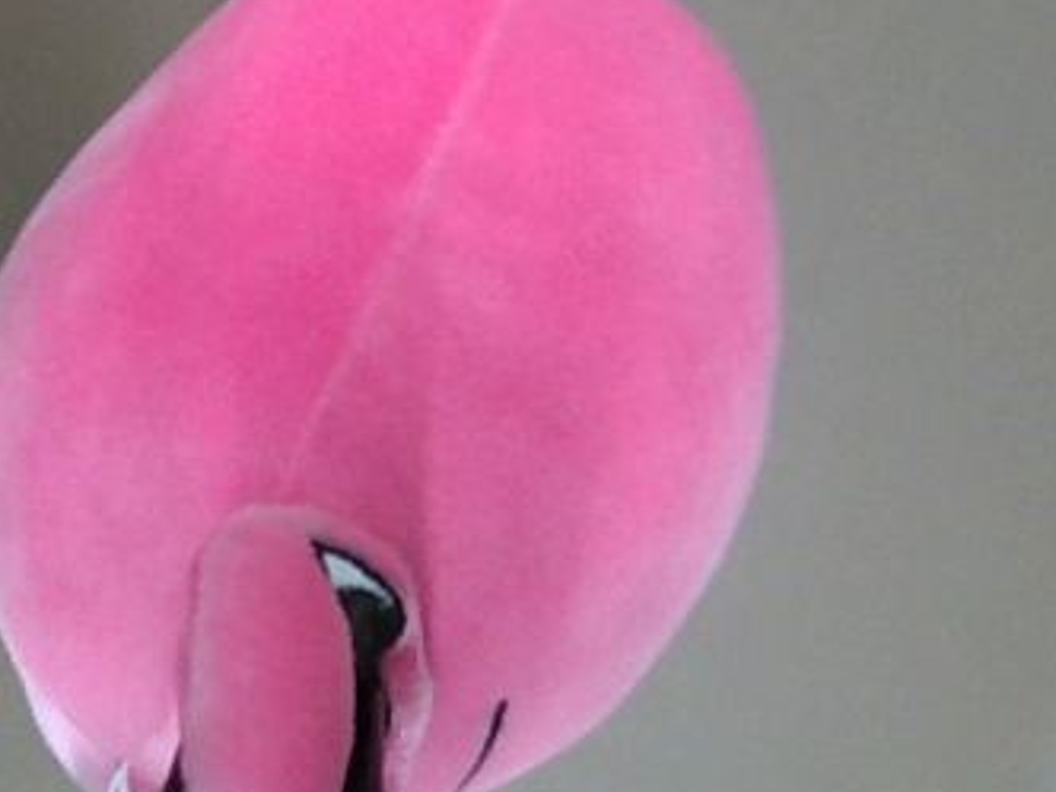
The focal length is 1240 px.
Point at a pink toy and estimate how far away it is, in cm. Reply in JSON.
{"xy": [402, 291], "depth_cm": 16.2}
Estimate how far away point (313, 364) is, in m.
0.158
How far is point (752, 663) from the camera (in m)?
0.603
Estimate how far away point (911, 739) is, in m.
0.607
